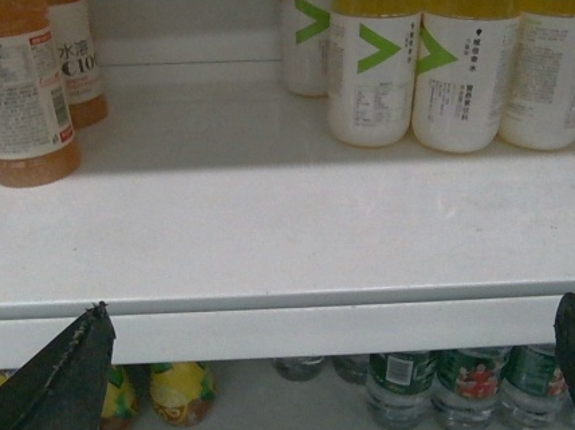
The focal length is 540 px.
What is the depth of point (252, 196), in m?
0.37
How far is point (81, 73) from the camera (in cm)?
45.2
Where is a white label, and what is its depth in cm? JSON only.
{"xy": [18, 98], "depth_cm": 34.8}
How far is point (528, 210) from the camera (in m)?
0.34
